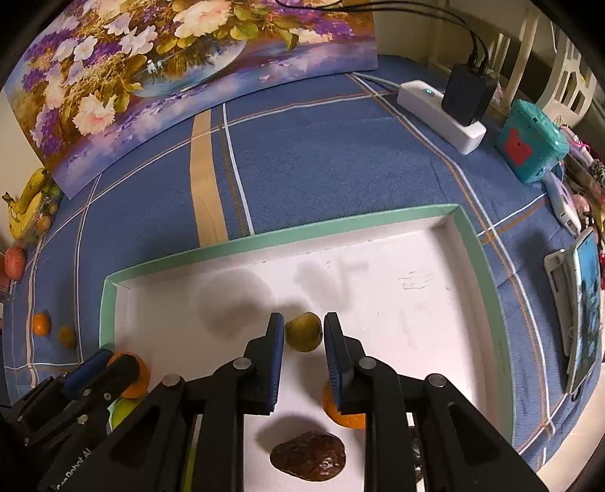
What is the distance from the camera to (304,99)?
0.784ft

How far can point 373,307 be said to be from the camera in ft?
0.477

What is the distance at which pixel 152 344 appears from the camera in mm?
149

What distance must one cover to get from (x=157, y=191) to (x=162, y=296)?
0.117m

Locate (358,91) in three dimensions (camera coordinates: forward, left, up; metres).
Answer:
(0.241, -0.075, 0.222)

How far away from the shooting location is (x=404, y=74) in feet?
0.864

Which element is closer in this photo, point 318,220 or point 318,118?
point 318,220

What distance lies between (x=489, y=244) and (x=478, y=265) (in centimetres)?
5.0

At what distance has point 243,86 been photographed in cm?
24.8

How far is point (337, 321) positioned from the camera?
4.10 inches

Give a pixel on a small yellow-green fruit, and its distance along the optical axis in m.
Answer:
(303, 331), 0.116 m

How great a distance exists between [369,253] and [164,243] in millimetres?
170

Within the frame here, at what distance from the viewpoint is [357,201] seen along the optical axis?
0.173 m

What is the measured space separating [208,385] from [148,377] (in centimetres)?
12.2

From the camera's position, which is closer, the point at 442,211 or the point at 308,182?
the point at 442,211

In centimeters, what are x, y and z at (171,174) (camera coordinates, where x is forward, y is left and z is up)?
(21.0, 14.0, 9.2)

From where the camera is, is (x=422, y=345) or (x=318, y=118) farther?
(x=318, y=118)

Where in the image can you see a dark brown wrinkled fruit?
(308, 462)

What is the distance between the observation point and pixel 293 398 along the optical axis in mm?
129
